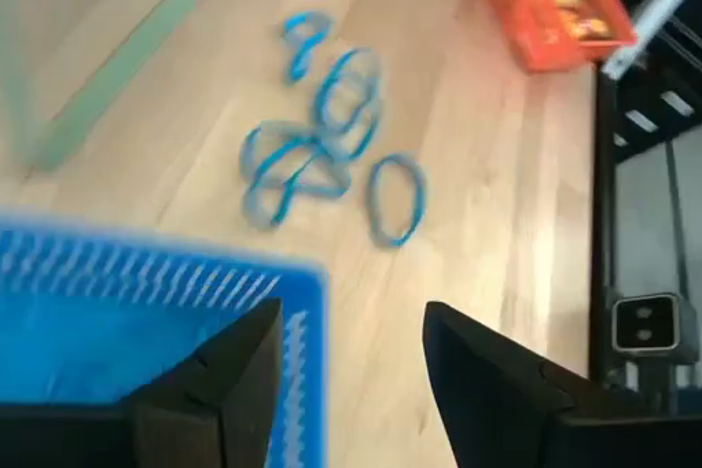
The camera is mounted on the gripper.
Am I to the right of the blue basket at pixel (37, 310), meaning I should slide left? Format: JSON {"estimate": true}
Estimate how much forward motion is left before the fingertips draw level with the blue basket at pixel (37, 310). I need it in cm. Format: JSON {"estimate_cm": 8.2}
